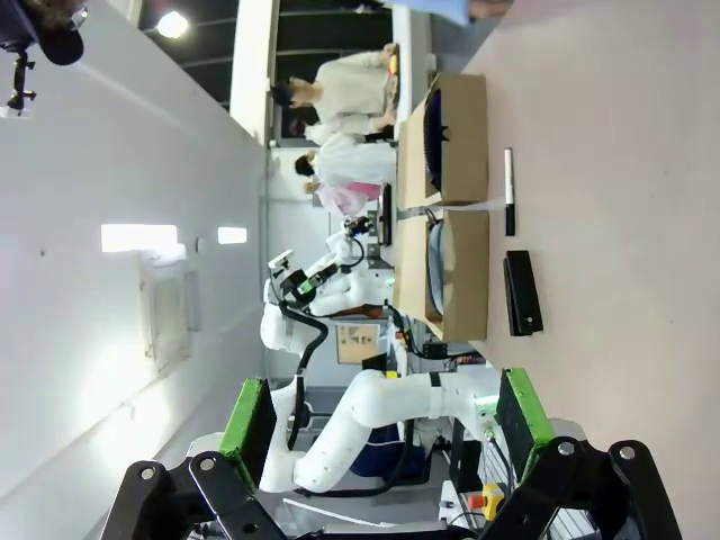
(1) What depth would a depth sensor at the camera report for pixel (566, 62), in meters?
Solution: 0.4m
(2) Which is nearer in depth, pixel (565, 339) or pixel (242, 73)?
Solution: pixel (565, 339)
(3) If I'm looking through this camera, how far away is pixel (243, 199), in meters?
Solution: 5.1m
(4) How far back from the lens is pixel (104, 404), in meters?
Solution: 2.1m
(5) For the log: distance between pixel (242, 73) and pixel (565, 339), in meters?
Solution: 6.2m
